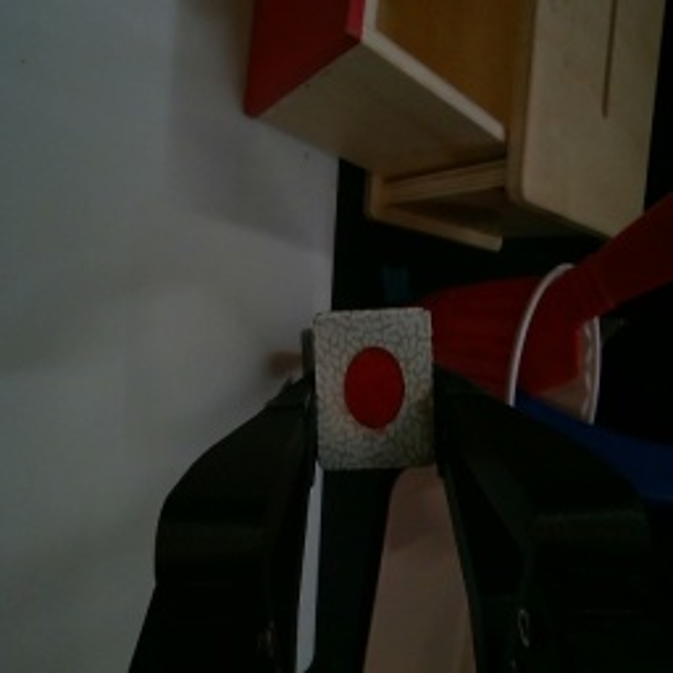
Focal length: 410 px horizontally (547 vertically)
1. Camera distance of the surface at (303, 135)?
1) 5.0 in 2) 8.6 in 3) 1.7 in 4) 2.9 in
2
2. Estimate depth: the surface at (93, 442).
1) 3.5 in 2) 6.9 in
2
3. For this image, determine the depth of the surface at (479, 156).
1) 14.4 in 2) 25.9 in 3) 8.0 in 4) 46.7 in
3
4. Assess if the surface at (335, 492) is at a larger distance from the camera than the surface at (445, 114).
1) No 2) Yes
2
